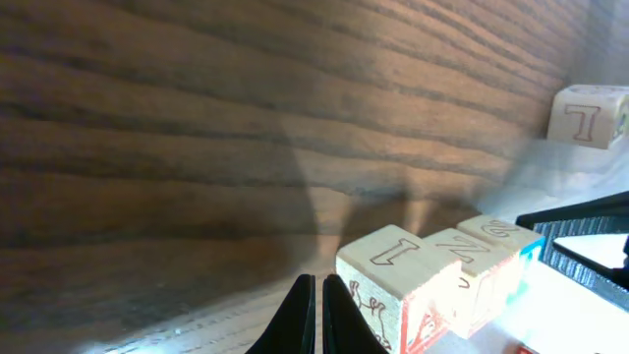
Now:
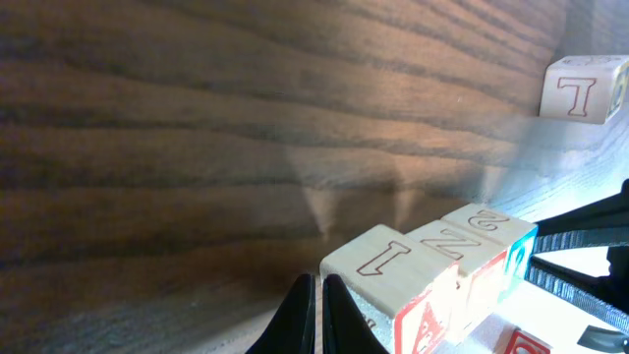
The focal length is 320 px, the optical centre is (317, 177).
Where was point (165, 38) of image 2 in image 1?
[245, 69]
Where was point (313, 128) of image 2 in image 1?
[348, 142]
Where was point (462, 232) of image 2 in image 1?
[473, 239]
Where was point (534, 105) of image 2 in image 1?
[541, 129]
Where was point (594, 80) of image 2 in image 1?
[598, 108]
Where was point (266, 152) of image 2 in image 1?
[310, 161]
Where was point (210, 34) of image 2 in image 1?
[277, 66]
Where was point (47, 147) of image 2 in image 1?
[157, 148]
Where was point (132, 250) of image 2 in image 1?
[203, 234]
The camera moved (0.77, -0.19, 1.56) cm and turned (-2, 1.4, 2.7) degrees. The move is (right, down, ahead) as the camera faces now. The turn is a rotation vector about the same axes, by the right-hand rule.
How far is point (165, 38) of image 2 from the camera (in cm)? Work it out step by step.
Same point in image 1: (245, 69)
Lens distortion: small
With the camera's turn undone = (245, 69) rotated by (2, -1.4, -2.7) degrees = (230, 59)
Disparity in x = 230 − 165 = 65 px
Pixels from centre = 230 − 317 = -87 px
Depth = (focal length × move right − pixels from centre × move ahead) / disparity = (320 × 0.77 − (-87) × 1.56) / 65 = (246.4 − (-135.72)) / 65 = 382.12 / 65 = 5.9 cm
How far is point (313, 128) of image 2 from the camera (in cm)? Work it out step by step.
Same point in image 1: (348, 142)
Lens distortion: small
With the camera's turn undone = (348, 142) rotated by (2, -1.4, -2.7) degrees = (338, 129)
Disparity in x = 338 − 313 = 25 px
Pixels from centre = 338 − 317 = 21 px
Depth = (focal length × move right − pixels from centre × move ahead) / disparity = (320 × 0.77 − 21 × 1.56) / 25 = (246.4 − 32.76) / 25 = 213.64 / 25 = 8.5 cm
